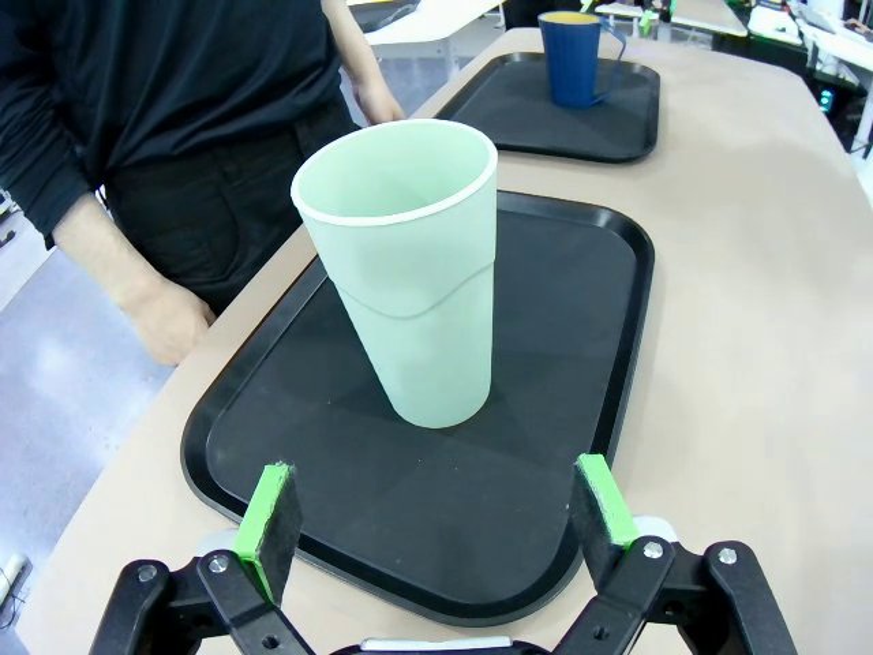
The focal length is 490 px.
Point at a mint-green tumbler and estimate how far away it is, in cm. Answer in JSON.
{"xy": [419, 217], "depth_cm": 17.0}
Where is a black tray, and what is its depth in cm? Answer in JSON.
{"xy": [508, 103], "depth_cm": 59.0}
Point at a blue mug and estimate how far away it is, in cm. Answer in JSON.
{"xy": [570, 33], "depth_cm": 47.8}
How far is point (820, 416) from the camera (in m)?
0.257
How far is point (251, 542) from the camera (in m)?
0.099
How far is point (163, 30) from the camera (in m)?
0.343
